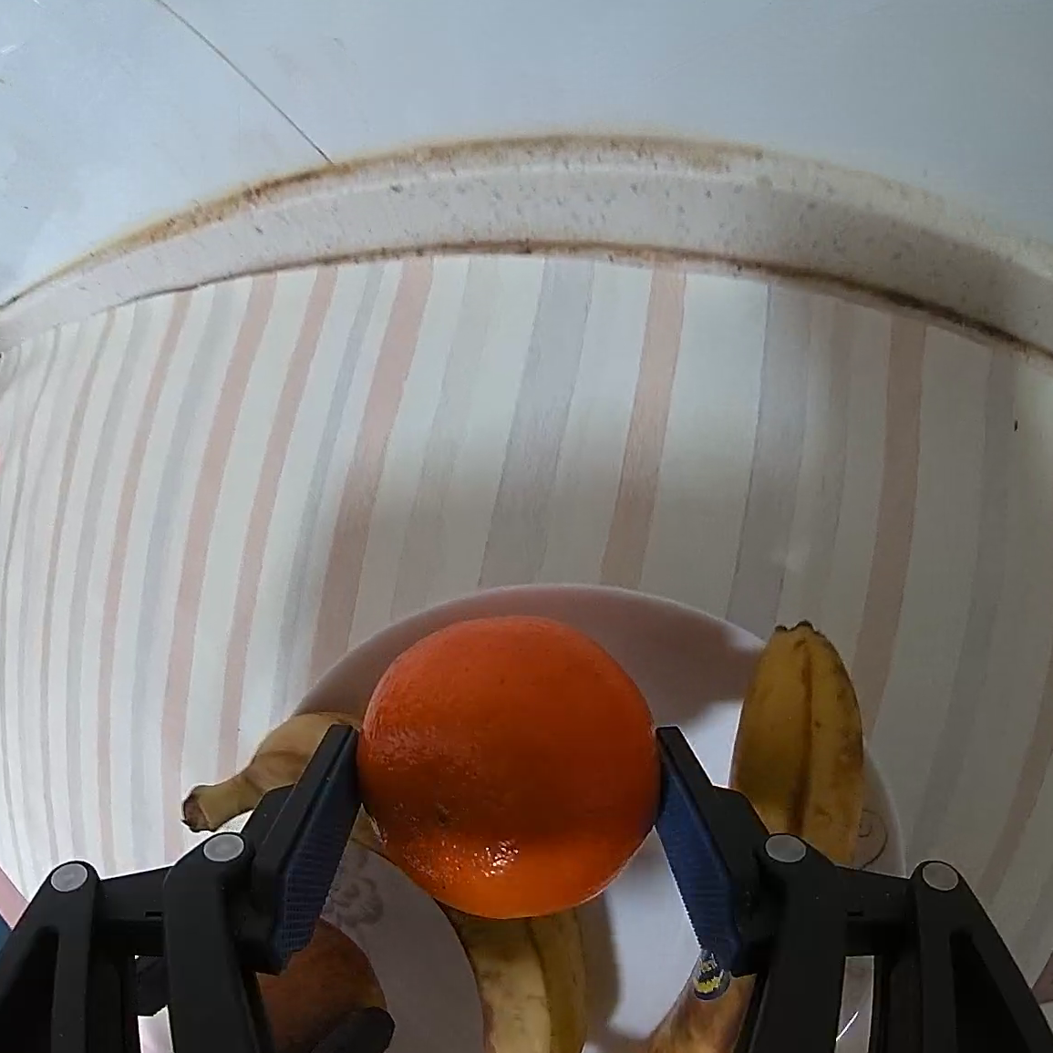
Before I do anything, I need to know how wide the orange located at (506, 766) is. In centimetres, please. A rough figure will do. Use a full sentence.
A gripper closing on the orange located at (506, 766) needs an opening of about 6 centimetres.
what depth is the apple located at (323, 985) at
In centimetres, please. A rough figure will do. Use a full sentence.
The distance from the camera to the apple located at (323, 985) is 12 centimetres.
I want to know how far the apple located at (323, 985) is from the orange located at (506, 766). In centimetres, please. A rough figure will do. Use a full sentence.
As the crow flies, the apple located at (323, 985) to the orange located at (506, 766) is 9 centimetres.
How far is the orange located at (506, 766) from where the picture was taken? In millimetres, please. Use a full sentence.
Relative to the camera, the orange located at (506, 766) sits at a depth of 91 millimetres.
